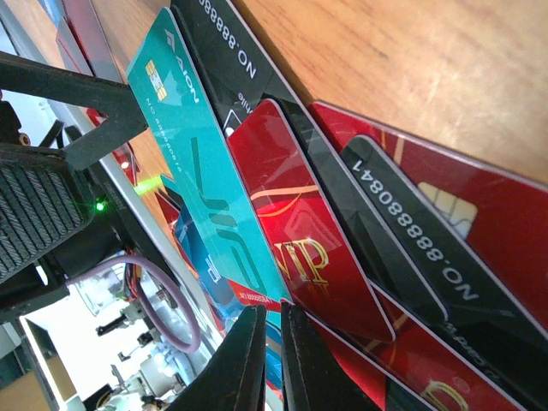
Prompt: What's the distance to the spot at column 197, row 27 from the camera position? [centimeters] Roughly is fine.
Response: 7 cm

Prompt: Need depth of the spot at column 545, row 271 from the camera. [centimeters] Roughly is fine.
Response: 4 cm

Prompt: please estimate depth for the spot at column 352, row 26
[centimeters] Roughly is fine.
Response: 4 cm

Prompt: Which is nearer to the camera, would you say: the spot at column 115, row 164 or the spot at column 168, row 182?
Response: the spot at column 168, row 182

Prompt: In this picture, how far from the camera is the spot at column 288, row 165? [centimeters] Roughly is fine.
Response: 7 cm

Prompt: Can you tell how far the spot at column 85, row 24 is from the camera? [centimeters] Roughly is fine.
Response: 14 cm

